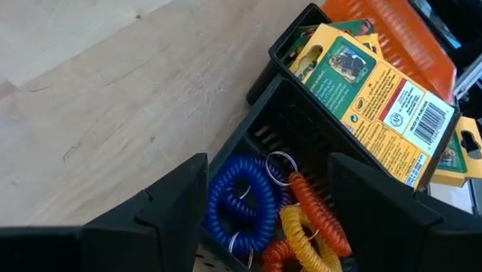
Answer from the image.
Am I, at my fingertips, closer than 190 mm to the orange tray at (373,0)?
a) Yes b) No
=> b
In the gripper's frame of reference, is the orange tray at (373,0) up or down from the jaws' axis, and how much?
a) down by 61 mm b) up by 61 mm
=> b
